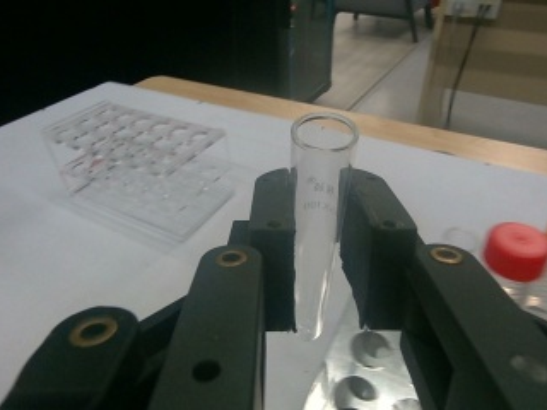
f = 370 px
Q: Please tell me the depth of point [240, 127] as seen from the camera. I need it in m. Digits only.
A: 0.496
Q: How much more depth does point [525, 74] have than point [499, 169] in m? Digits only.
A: 0.872
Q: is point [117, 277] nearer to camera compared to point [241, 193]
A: yes
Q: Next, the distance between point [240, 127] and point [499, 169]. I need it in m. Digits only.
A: 0.315
